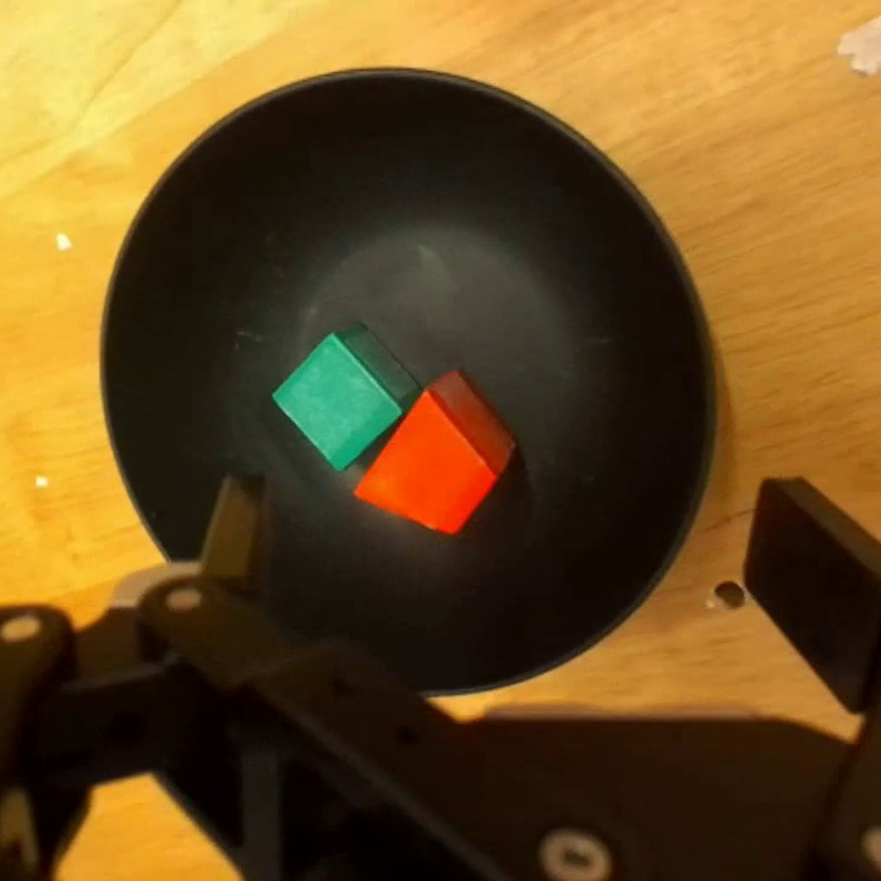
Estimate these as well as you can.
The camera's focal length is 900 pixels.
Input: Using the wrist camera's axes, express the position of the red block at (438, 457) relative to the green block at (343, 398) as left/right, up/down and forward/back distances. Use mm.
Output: 27 mm right, 18 mm down, 15 mm back.
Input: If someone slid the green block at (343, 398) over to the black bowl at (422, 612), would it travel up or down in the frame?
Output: Down.
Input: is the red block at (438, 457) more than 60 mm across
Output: No.
